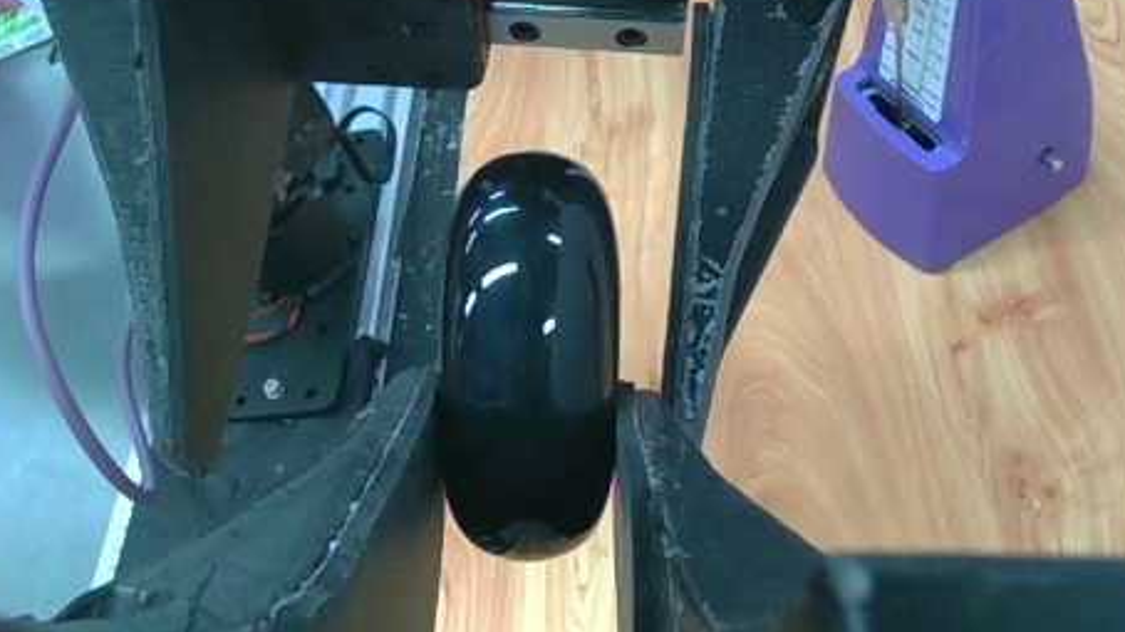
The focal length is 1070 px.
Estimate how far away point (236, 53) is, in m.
0.174
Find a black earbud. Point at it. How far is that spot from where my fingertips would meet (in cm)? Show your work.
Where the fingertips would meet: at (531, 403), depth: about 14.9 cm
Black earbud: at (529, 330), depth: about 12.5 cm
Forward = object depth - fingertip depth = 12.5 - 14.9 = -2.4 cm
Right of the fingertips: about 0.1 cm
Down from the fingertips: about -1.1 cm
Distance = sqrt(forward^2 + right^2 + down^2) = sqrt((-2.4)^2 + 0.1^2 + (-1.1)^2) = 2.6 cm
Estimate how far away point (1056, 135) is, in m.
0.493
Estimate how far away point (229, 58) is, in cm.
17.1
